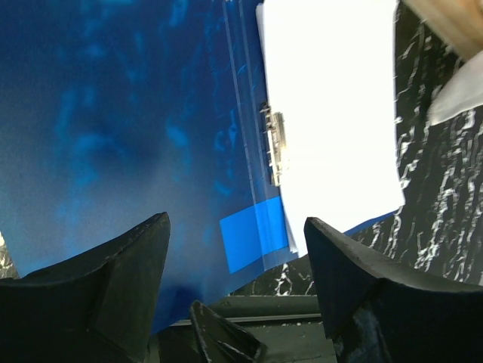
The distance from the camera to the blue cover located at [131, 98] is 27.3 cm.
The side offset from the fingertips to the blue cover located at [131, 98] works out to 10.3 cm to the left.
